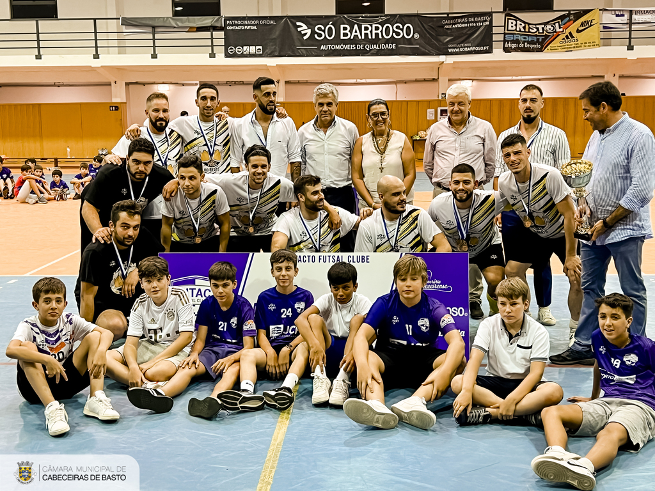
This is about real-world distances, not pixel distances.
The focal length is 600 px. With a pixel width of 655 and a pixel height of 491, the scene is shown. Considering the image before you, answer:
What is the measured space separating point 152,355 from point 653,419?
368 centimetres

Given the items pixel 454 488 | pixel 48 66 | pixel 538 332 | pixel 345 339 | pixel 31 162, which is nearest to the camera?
pixel 454 488

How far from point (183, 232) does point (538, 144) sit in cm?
383

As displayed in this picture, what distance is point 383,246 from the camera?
18.4 feet

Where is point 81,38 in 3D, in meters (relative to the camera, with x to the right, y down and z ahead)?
(-10.88, -9.16, 26.72)

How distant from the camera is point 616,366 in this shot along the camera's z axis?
3.91 m

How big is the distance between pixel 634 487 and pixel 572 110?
2573 centimetres

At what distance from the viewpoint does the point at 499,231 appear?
689cm

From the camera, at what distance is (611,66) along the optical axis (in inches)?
954

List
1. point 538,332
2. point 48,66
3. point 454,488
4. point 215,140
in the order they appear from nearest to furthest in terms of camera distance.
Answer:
point 454,488
point 538,332
point 215,140
point 48,66

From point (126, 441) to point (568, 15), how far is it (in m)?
20.5

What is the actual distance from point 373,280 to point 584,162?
1.98 m

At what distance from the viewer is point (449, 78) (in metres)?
26.2

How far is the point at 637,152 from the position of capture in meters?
4.84

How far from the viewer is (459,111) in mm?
6336

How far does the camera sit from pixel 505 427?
162 inches

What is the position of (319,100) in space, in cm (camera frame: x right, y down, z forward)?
(-8, -152, 632)

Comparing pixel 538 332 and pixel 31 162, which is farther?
pixel 31 162

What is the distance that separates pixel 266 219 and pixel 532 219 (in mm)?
2688

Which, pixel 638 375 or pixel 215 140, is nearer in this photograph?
pixel 638 375

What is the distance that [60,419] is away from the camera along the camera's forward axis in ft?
13.2

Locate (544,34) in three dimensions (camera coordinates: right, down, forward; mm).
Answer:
(7346, -7129, 20422)
